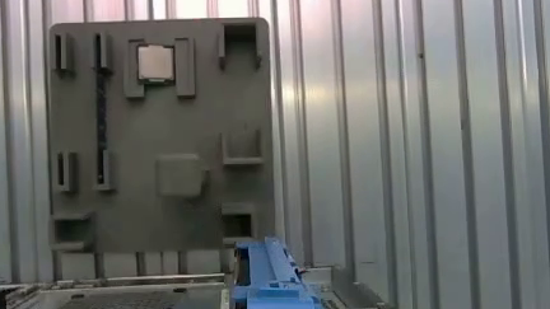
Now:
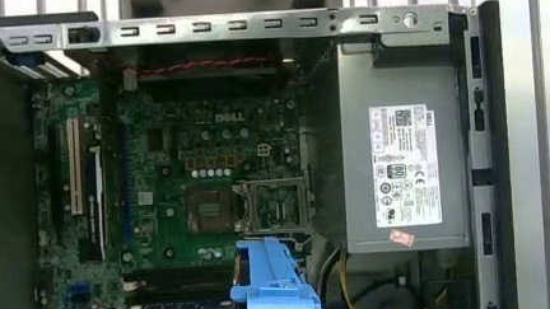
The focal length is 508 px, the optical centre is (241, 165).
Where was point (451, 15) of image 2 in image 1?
out of view
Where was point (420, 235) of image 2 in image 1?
out of view
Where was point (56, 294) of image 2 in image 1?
out of view
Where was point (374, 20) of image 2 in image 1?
out of view
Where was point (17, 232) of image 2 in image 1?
out of view
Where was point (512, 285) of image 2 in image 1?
out of view
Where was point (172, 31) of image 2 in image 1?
out of view
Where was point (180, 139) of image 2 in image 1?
out of view
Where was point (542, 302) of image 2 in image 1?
out of view
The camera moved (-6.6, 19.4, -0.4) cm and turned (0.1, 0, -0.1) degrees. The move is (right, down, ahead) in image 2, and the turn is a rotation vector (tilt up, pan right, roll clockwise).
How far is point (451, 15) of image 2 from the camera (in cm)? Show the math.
In image 1: out of view, so can't triangulate
Depth by eye: about 31.8 cm
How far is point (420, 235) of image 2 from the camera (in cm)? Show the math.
In image 1: out of view, so can't triangulate
Depth by eye: about 32.4 cm
